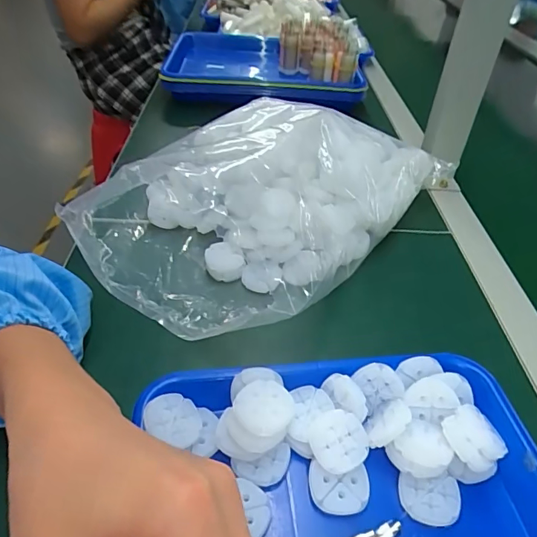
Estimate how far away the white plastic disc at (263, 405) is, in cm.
27.5
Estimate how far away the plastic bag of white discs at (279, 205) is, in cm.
45.1
